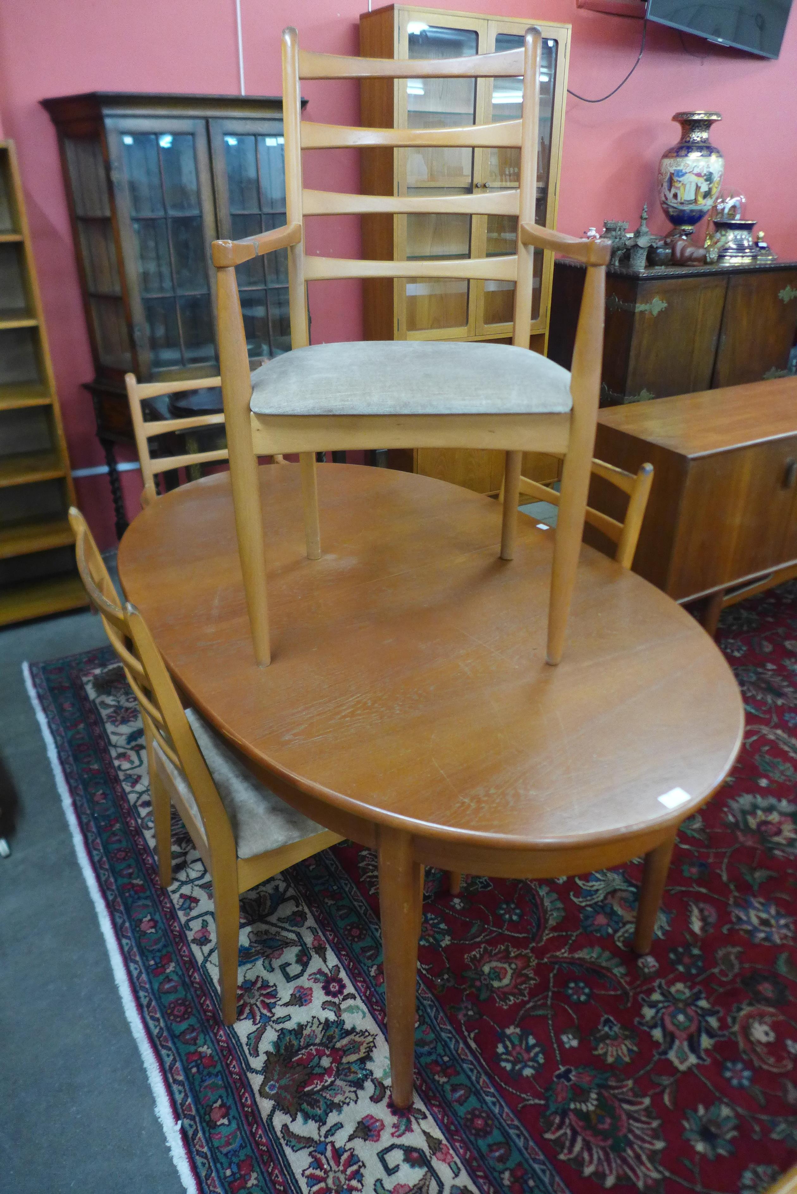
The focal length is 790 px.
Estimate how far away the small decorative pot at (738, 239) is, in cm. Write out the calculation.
Endpoints: (712, 221), (756, 221)
Real size ≈ 20.0 cm
Apparent size = 756 − 712 = 44 px
Depth = focal length × real size ÷ apparent size = 790 × 20.0 ÷ 44 = 359.1 cm
